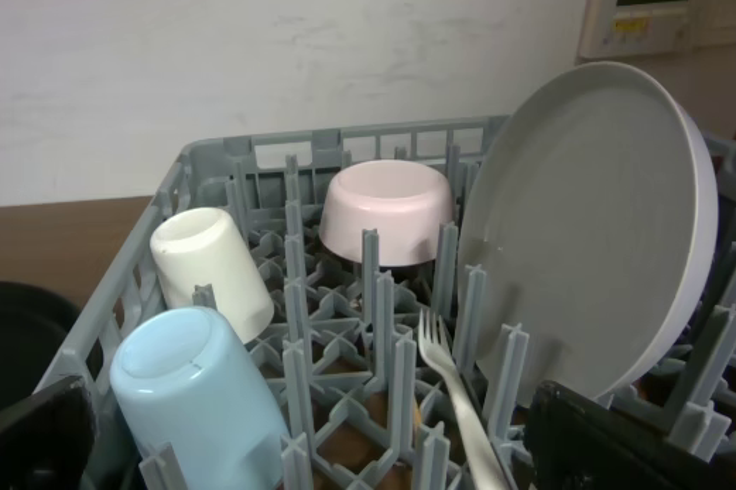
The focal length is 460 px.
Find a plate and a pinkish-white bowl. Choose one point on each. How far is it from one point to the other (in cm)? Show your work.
Plate: at (591, 220), depth: about 24.0 cm
Pinkish-white bowl: at (390, 194), depth: about 35.4 cm
Difference in the image plane: about 8.9 cm
Depth difference = 35.4 - 24.0 = 11.4 cm
Distance = sqrt(difference in the image plane^2 + depth difference^2) = sqrt(8.9^2 + 11.4^2) = 14.5 cm
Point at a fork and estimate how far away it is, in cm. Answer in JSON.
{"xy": [469, 418], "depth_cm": 24.5}
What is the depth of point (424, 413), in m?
0.263
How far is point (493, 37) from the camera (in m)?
0.539
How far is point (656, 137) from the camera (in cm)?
20.5
